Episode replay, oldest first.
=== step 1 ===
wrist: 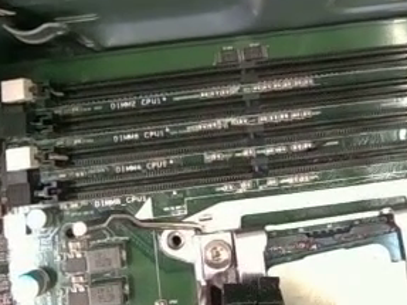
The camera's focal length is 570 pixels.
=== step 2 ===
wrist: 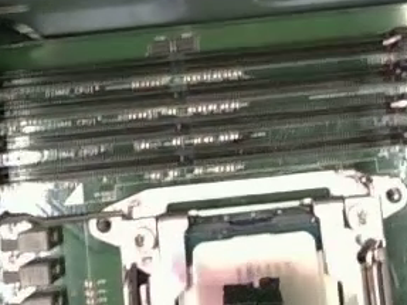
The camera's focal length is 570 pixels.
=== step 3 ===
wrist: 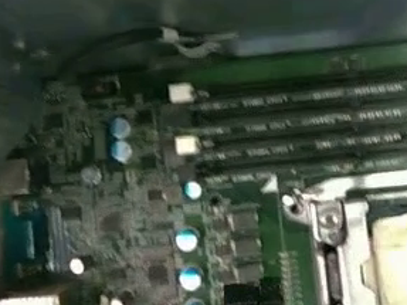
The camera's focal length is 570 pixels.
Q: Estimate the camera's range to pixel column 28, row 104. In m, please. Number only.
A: 0.184
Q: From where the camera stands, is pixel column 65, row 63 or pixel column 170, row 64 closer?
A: pixel column 65, row 63
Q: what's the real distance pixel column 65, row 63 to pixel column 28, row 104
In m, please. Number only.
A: 0.018
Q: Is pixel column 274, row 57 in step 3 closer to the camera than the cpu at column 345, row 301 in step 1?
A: No
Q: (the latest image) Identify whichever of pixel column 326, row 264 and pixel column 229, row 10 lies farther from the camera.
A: pixel column 326, row 264
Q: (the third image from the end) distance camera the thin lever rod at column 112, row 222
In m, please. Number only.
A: 0.179
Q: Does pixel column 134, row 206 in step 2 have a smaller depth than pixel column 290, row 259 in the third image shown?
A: Yes
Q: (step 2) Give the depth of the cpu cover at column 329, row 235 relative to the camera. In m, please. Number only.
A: 0.178
